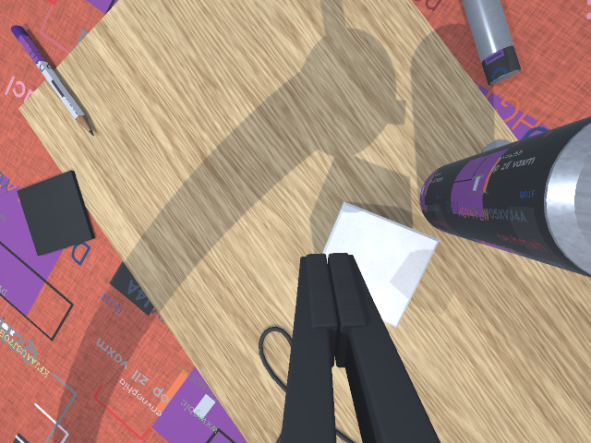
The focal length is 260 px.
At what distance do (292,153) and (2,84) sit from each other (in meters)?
0.302

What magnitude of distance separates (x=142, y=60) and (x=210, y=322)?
0.795ft

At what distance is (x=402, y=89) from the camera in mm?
201

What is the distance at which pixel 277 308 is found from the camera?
0.760ft

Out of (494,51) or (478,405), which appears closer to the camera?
(494,51)

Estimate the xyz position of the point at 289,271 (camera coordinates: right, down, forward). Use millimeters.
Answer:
(-5, 43, 227)

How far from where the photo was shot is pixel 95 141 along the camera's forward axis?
0.816ft

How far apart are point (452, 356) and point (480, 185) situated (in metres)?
0.162

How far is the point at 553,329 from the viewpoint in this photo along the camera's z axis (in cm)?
19.6

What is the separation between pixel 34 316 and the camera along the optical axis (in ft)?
0.916

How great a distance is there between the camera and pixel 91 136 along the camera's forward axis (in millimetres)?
249

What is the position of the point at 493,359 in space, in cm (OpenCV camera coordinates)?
(15.3, 10.7, 20.5)

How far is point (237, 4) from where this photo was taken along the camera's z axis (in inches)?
8.52

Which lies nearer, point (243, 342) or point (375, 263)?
point (375, 263)

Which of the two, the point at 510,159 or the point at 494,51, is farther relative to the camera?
the point at 494,51

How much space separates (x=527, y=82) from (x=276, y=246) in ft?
0.725

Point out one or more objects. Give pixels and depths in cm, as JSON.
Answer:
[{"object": "cube", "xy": [382, 257], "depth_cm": 15.6}, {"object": "battery", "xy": [492, 39], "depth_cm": 17.5}, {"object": "can", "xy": [521, 197], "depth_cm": 8.8}, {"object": "tile", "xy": [55, 213], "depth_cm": 25.8}, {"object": "pencil", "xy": [51, 77], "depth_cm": 24.0}]

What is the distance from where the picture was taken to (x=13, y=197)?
10.68 inches
